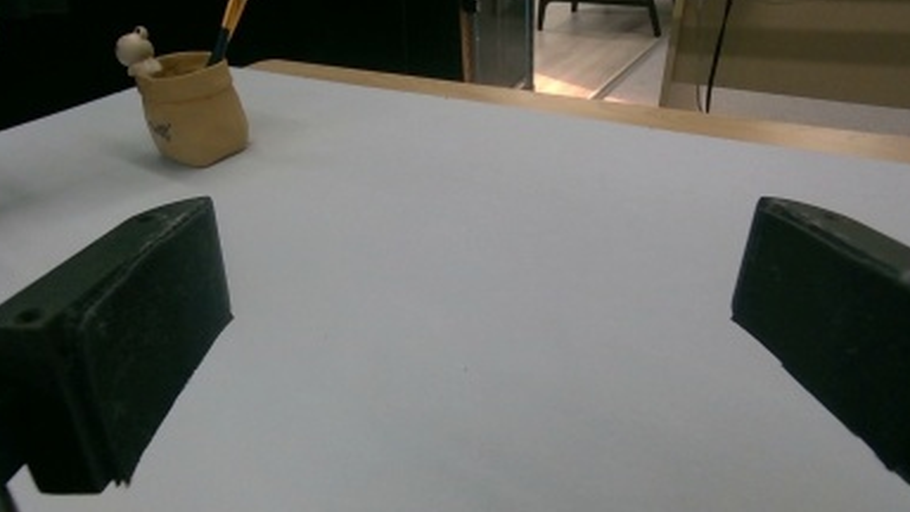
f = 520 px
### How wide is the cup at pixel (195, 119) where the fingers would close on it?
Around 0.075 m across.

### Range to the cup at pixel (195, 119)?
That's 0.406 m.

